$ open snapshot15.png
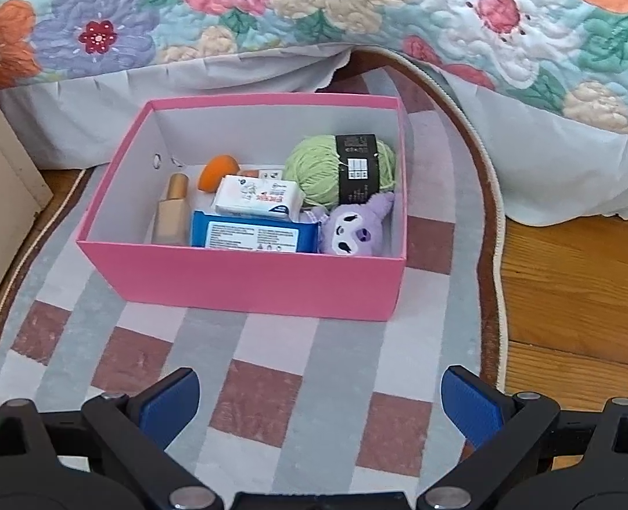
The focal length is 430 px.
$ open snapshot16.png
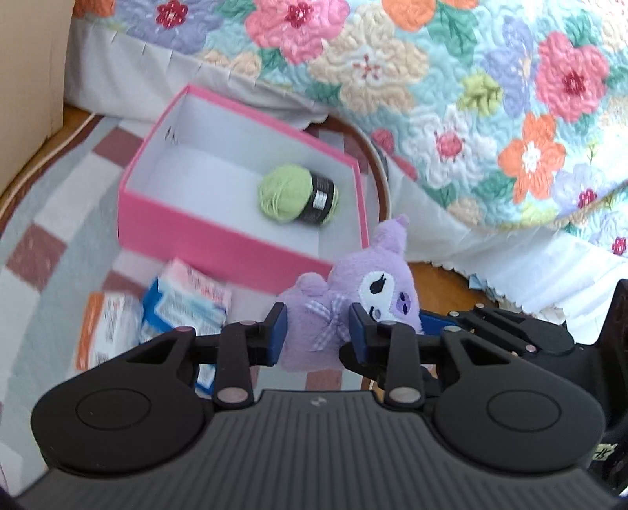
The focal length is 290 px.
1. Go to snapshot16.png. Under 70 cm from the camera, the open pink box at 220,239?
yep
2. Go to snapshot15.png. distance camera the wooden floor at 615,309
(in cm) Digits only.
39.5
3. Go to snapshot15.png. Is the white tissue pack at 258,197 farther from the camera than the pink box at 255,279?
yep
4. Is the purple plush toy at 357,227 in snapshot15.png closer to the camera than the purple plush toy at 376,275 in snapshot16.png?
nope
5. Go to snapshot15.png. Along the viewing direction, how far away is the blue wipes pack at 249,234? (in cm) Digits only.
41.1
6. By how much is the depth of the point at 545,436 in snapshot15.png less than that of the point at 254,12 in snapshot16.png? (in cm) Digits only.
25.3
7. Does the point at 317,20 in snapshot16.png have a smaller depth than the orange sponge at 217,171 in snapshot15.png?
yep
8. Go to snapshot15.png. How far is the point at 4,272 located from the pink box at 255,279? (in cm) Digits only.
36.3
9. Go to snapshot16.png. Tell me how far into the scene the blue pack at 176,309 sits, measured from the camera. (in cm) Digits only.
27.7
